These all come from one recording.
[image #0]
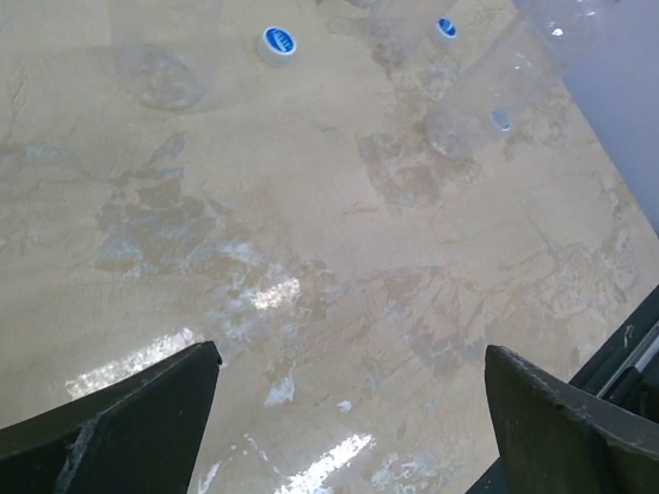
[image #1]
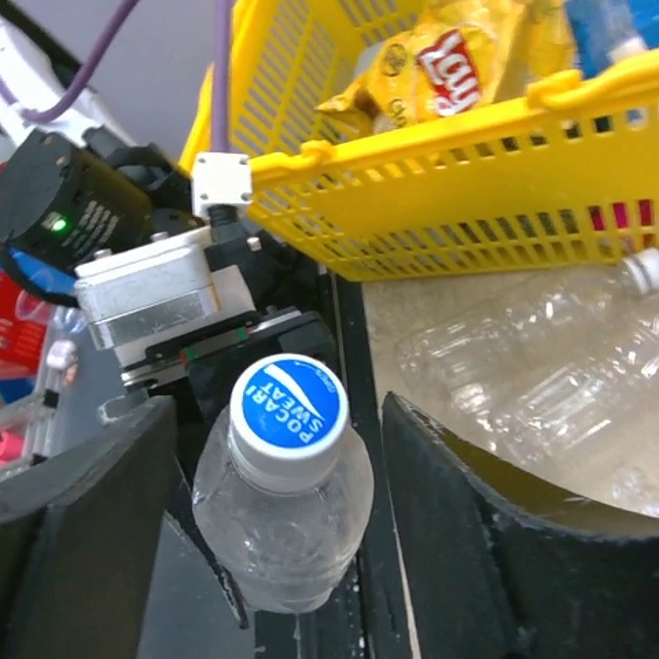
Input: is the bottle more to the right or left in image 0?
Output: Right
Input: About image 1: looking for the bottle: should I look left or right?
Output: Right
